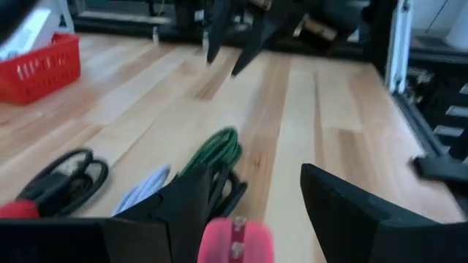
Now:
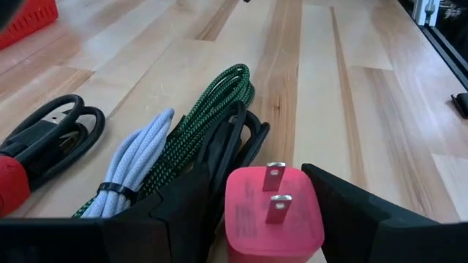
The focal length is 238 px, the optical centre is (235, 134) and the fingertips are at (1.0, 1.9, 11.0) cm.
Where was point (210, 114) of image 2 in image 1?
[203, 168]
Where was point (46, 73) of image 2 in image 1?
[64, 125]
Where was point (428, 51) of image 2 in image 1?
[396, 116]
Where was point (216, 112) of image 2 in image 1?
[207, 167]
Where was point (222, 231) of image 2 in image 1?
out of view
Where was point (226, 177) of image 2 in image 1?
[206, 224]
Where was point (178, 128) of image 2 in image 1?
[172, 181]
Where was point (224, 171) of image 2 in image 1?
[207, 218]
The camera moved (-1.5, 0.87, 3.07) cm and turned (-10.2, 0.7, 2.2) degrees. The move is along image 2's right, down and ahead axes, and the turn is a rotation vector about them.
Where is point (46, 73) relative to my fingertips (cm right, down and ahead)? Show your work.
Match in image 1: (64, 125)
Lens distortion: small, but the parallax is too slight for a reliable depth
Depth ≈ 20.9 cm
Right of the camera ≈ -16.9 cm
Down from the camera ≈ -5.4 cm
Offset = (right, down, depth) − fingertips = (-16.9, -5.4, 20.9) − (1.0, 1.9, 11.0) = (-17.9, -7.3, 9.9) cm
If I closed now, would that point be between the fingertips? no
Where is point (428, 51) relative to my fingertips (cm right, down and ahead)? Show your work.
Match in image 1: (396, 116)
Lens distortion: small
Without the rotation = (396, 116) rotated by (10.2, -0.7, -2.2) degrees = (395, 66)
Disparity in x = 395 − 428 = -33 px
Pixels from centre = 395 − 235 = 160 px
Depth = (focal length × move right − pixels from centre × move ahead) ÷ disparity = (238 × (-1.5) − 160 × 3.07) ÷ (-33) = (-357 − 491.2) ÷ (-33) = -848.2 ÷ (-33) = 25.7 cm
Right of the camera ≈ 21.2 cm
Down from the camera ≈ -9.1 cm
Offset = (right, down, depth) − fingertips = (21.2, -9.1, 25.7) − (1.0, 1.9, 11.0) = (20.2, -11.0, 14.7) cm
If I closed now, would that point be between the fingertips? no
